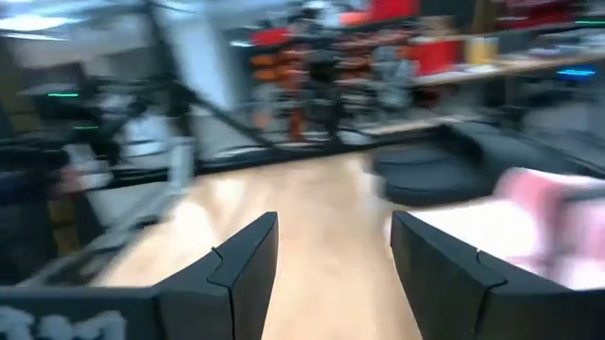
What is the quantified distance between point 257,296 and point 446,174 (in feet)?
1.183

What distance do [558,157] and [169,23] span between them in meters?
0.749

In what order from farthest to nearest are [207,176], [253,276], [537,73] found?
[537,73] → [207,176] → [253,276]

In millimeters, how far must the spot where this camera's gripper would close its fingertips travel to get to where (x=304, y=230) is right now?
351

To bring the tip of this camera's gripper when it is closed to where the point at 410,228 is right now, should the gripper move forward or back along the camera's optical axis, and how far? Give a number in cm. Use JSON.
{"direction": "back", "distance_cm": 2.0}

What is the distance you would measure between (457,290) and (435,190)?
318 mm

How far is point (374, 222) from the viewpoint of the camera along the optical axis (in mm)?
440

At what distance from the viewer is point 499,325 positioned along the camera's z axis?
55 mm

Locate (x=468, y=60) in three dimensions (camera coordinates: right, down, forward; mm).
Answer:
(1235, -833, 2276)

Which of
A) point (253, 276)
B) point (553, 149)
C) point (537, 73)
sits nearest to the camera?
point (253, 276)

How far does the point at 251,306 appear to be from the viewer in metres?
0.073

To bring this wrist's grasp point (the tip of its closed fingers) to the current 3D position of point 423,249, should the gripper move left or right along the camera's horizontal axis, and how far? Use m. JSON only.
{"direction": "right", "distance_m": 0.021}

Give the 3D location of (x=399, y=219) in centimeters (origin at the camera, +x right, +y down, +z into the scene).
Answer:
(3.0, 1.5, 9.7)

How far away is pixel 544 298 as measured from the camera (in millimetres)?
45

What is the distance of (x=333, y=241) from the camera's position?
418 millimetres

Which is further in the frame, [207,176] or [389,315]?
[207,176]

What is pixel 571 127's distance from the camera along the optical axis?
8.775 feet

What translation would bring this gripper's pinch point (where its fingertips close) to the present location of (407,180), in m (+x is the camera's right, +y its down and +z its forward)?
(0.120, -0.007, 0.274)

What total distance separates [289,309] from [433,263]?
0.279 m

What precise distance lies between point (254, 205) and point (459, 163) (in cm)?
34.7

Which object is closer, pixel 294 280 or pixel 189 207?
pixel 294 280

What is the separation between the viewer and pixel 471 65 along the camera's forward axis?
2253 millimetres

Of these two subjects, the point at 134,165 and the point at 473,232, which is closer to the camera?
the point at 473,232

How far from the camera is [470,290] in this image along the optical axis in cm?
6.2

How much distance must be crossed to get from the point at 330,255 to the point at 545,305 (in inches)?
14.09

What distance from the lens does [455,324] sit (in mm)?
68

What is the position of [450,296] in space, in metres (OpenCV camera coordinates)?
(0.033, 0.028, 0.069)
